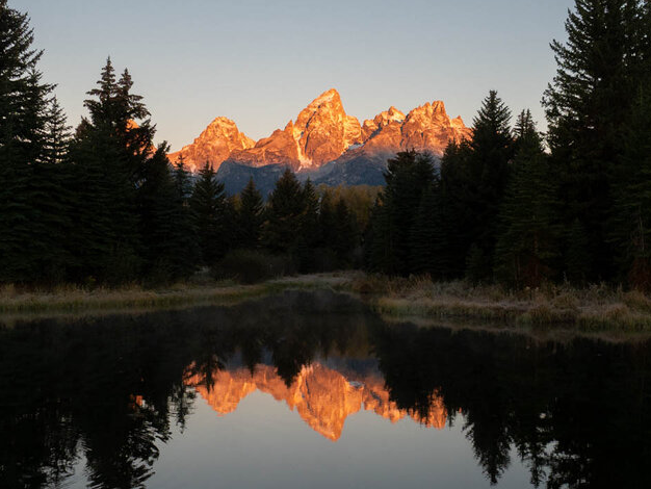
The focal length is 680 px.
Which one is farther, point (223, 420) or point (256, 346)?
point (256, 346)

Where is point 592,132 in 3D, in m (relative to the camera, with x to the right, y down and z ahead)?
(16.39, -6.80, 43.34)

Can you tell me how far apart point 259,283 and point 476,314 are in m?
35.0

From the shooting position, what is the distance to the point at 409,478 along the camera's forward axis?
968cm

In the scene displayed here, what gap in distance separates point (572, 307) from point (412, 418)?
2086 centimetres

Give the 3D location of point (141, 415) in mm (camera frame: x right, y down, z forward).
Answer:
(-3508, 3272, 12549)

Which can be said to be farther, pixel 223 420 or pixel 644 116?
pixel 644 116

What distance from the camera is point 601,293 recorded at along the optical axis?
115 feet

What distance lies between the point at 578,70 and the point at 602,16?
343 centimetres

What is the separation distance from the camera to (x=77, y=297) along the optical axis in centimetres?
3829

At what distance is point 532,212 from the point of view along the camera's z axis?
1532 inches

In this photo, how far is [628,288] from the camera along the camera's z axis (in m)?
36.6

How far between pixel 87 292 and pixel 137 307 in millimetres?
3115

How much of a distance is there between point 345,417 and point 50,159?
36.1 metres

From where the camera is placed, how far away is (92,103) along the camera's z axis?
52531 mm

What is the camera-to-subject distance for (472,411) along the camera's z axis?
13.9 metres

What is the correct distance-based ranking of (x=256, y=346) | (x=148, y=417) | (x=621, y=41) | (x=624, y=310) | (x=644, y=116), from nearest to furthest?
(x=148, y=417) < (x=256, y=346) < (x=624, y=310) < (x=644, y=116) < (x=621, y=41)

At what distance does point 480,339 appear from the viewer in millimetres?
26007

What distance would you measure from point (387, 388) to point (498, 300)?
74.9ft

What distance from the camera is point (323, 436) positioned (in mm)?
12313

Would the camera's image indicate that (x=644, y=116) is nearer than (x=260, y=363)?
No

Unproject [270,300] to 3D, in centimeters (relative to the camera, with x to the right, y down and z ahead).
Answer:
(-447, 457, 5459)

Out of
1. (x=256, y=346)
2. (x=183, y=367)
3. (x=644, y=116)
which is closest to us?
(x=183, y=367)
